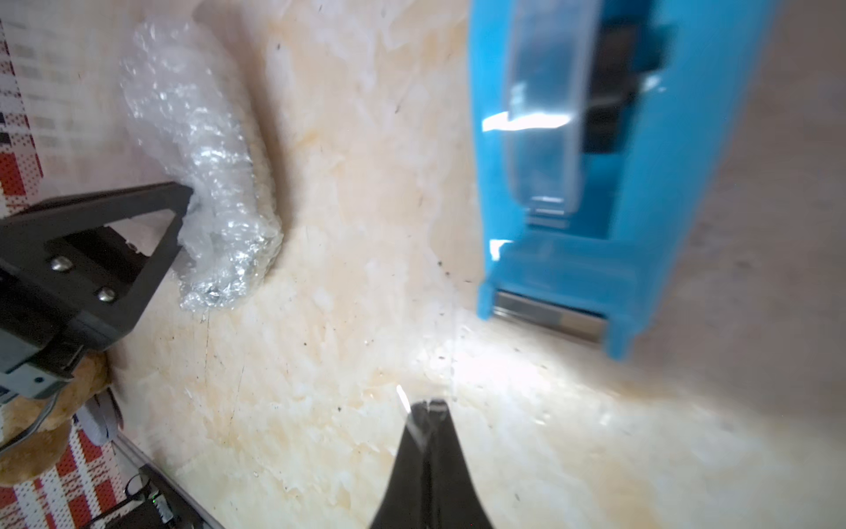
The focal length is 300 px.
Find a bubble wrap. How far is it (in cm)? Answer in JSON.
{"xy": [192, 125], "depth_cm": 14.9}
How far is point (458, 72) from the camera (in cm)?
11.5
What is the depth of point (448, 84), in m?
0.118
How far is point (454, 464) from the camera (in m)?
0.072
